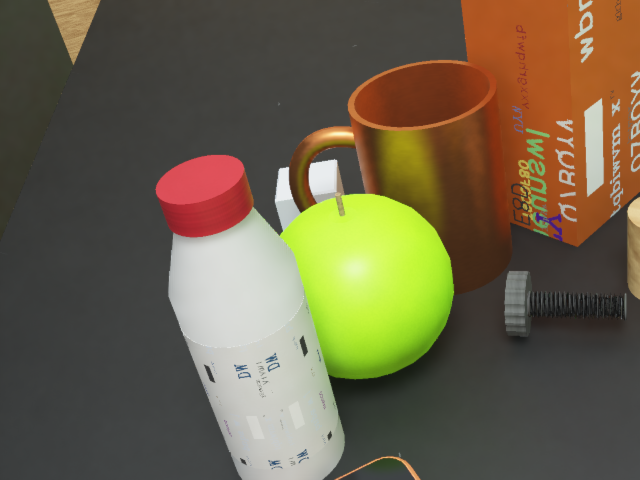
<question>How much further away from here is the mug @ (429, 158) than the bottle @ (248, 325)? Measure in inches. Answer in a sentence.</question>
<answer>The range offset of the mug @ (429, 158) beyond the bottle @ (248, 325) is 3.2 in.</answer>
<question>the depth at the bolt @ (552, 304)? Measure in inches. Answer in a sentence.</question>
<answer>Along the camera's viewing axis, the bolt @ (552, 304) is 14.6 in out.</answer>
<question>Which is closest to the camera between the spot at (557, 212) and the spot at (51, 141)? Answer in a sentence.</question>
<answer>Of the spot at (557, 212) and the spot at (51, 141), the lower depth value goes to the spot at (557, 212).</answer>
